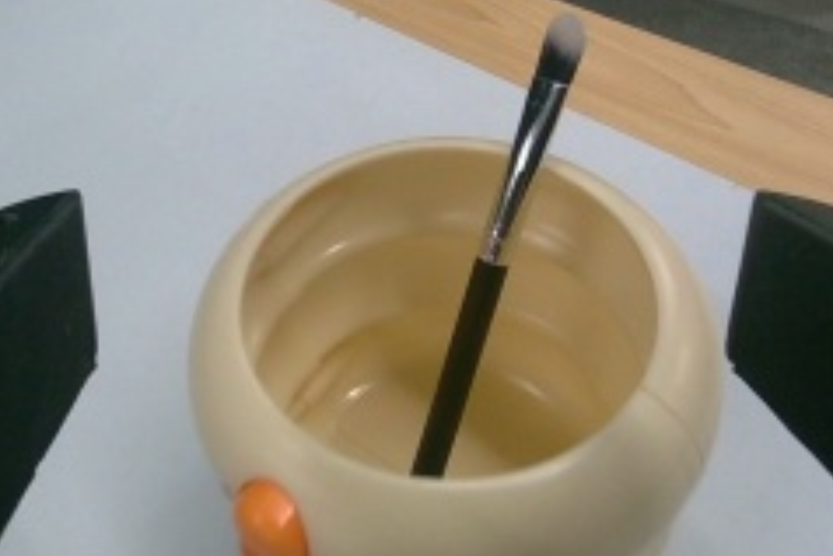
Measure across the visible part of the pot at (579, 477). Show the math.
Real size ≈ 9.5 cm
Edge pixels: (190, 375), (719, 375)
Size in the image = 719 - 190 = 529 px
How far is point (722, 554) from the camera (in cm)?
19.5
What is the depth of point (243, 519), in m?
0.126
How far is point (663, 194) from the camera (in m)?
0.286
